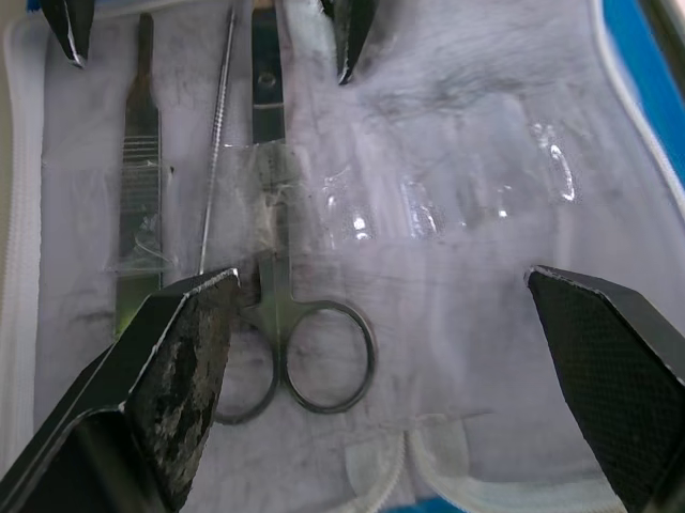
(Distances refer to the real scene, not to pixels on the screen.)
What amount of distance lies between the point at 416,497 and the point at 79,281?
0.312 feet

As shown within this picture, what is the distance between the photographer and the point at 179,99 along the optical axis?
120 millimetres

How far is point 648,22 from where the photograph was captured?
14.7cm

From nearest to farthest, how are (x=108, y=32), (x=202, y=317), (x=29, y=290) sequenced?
1. (x=202, y=317)
2. (x=29, y=290)
3. (x=108, y=32)

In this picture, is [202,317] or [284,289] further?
[284,289]

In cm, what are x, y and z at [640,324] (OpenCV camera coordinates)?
(4.8, 1.1, 6.6)

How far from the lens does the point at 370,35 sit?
131 mm

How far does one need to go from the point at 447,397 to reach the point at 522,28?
0.388ft

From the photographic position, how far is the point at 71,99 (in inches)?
4.59

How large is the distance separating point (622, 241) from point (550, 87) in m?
0.052

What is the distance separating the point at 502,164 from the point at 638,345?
0.222 ft

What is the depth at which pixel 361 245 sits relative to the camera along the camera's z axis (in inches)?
4.31

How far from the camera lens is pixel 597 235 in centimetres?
11.4

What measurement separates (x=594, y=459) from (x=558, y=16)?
0.134 metres

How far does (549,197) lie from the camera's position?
116 mm

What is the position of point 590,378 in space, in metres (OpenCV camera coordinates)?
(0.046, 0.023, 0.077)

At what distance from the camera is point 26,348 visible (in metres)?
0.099

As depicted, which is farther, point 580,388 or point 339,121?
point 339,121

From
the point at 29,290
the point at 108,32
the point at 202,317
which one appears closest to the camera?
the point at 202,317

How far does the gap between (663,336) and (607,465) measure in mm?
26

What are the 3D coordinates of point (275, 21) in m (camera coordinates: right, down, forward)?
(-0.020, -0.072, 0.130)

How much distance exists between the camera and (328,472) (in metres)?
0.094

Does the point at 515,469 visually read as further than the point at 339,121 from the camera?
No
